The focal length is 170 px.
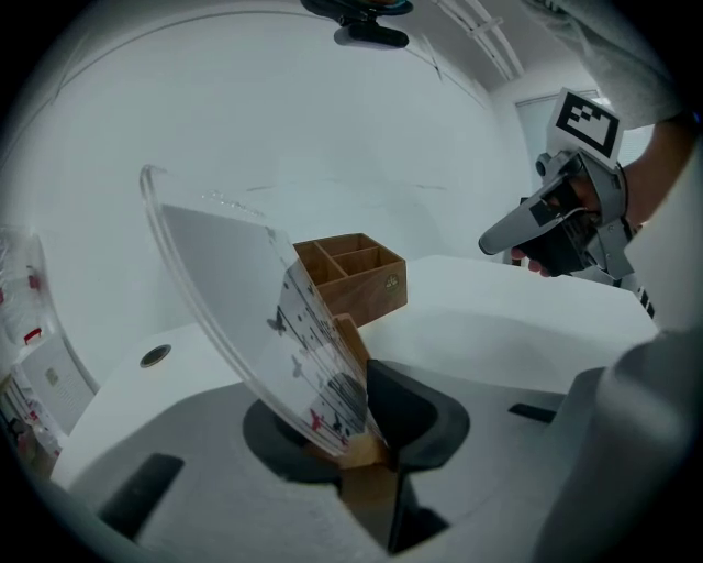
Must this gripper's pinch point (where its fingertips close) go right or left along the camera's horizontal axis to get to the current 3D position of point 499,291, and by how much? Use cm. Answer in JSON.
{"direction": "right", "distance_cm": 28.8}

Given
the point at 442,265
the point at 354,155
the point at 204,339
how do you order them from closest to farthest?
the point at 204,339 → the point at 442,265 → the point at 354,155

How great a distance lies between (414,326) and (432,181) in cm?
88.9

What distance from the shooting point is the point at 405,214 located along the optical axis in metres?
0.73

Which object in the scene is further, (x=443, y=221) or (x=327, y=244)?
(x=443, y=221)

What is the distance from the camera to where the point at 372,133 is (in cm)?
58.1

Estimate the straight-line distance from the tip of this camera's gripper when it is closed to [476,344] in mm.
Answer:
148

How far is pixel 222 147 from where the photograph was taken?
36.4 cm

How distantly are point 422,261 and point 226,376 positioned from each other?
0.61 metres

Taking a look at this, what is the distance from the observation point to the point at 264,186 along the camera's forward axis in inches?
18.05

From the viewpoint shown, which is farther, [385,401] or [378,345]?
[378,345]

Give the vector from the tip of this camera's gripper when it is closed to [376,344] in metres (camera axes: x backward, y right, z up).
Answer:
(-0.086, 0.023, -0.027)

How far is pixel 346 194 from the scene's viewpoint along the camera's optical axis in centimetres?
59.0

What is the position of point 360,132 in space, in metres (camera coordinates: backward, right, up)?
(-0.557, 0.040, 0.612)

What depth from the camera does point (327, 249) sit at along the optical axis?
0.947ft

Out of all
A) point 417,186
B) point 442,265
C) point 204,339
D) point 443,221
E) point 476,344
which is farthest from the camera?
point 443,221

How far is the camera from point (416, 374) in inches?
5.56

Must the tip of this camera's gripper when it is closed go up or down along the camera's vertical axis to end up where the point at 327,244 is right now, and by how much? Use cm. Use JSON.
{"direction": "up", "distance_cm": 11.5}

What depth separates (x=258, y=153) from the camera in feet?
1.39

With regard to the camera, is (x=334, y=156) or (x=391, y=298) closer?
(x=391, y=298)

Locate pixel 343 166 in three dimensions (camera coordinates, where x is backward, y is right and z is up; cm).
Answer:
(-56.0, -3.0, 42.9)

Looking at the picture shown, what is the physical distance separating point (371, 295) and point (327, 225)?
1.435 ft

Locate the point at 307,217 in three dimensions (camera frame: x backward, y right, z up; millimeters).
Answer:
(-543, -152, 215)

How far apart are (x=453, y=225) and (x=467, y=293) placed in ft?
2.73

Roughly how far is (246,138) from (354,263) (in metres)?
0.58

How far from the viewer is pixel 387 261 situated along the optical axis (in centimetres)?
26.8

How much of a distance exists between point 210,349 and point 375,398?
262 millimetres
